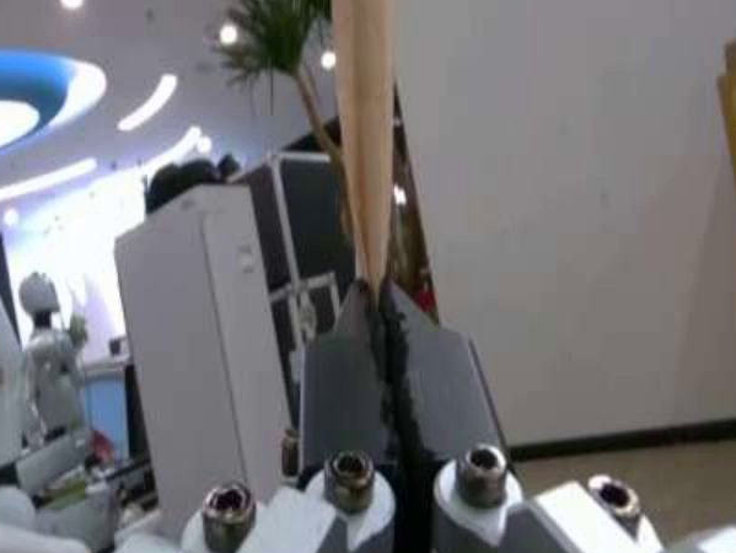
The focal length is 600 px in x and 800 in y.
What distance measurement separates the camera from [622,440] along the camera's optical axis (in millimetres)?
2128

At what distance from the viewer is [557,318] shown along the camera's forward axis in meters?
2.217

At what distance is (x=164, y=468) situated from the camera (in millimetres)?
2258

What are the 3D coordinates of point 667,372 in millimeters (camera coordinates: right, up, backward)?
(988, -243, -2038)

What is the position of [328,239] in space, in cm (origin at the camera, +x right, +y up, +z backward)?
(-23.9, 16.5, -357.9)

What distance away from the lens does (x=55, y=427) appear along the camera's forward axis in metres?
2.717

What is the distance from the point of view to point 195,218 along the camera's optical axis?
6.872 feet

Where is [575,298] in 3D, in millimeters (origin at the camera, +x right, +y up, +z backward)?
(732, -61, -2175)

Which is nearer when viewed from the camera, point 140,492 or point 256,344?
point 256,344

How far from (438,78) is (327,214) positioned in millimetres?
1345

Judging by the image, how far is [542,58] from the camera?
7.128 ft

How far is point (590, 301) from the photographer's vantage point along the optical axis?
2150 millimetres

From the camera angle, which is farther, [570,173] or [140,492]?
[140,492]

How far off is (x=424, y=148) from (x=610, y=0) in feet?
2.454

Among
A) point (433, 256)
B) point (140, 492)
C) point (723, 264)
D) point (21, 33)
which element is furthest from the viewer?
point (21, 33)

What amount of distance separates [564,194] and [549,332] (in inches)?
14.79

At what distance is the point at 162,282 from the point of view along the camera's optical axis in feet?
7.224

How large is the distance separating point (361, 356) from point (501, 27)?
227.9 centimetres

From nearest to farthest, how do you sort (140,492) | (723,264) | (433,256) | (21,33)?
1. (723,264)
2. (433,256)
3. (140,492)
4. (21,33)

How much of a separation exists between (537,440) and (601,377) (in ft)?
0.985

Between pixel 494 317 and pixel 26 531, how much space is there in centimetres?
169.8

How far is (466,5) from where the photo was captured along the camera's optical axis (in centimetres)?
230.3
